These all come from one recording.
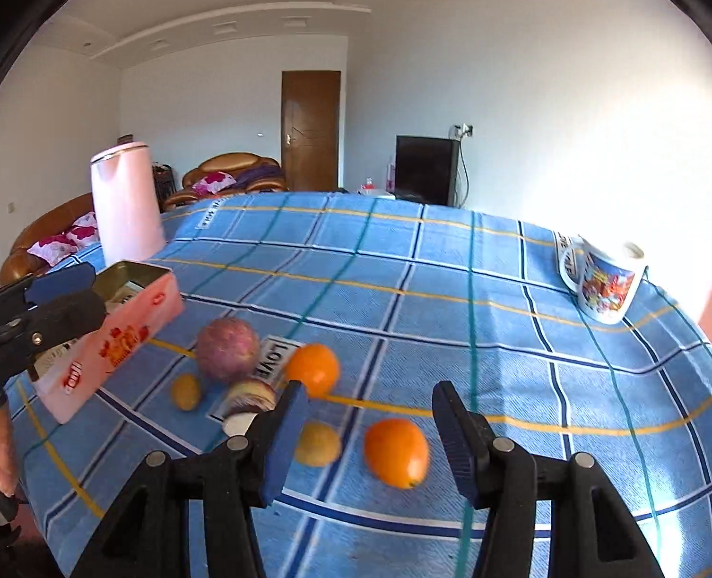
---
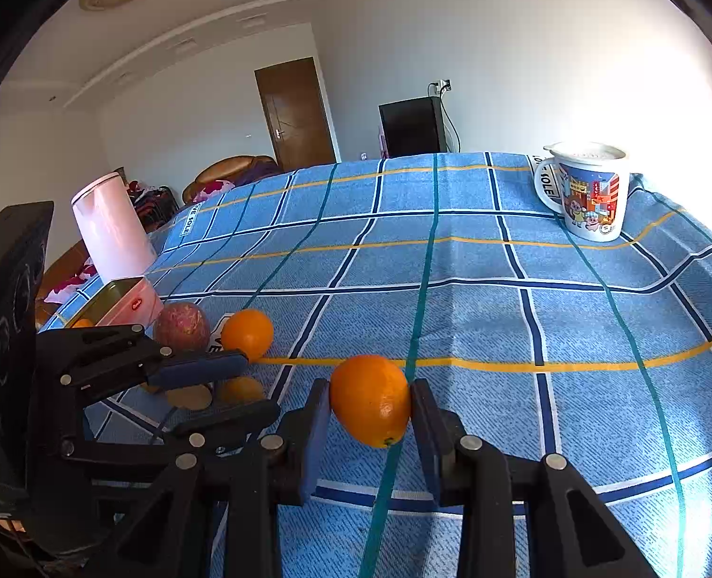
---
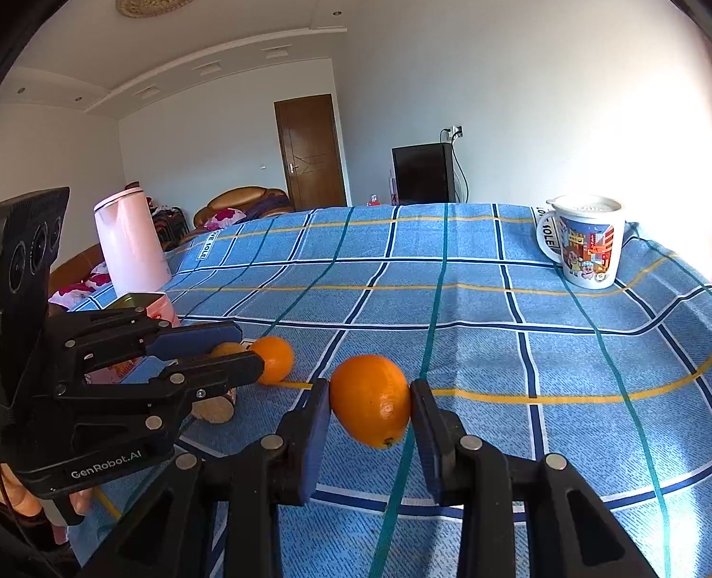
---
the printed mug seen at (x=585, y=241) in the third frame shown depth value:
240 millimeters
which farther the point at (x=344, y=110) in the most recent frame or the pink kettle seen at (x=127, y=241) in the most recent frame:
The point at (x=344, y=110) in the most recent frame
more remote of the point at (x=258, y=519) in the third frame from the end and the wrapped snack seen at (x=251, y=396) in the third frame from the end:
The wrapped snack seen at (x=251, y=396) in the third frame from the end
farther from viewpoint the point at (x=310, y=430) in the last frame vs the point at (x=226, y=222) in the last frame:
The point at (x=226, y=222) in the last frame
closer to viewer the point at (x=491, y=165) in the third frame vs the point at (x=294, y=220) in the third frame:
The point at (x=294, y=220) in the third frame
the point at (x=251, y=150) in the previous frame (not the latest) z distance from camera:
3762 millimeters
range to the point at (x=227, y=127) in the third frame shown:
3540 millimeters
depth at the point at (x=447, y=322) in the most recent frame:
240 millimeters
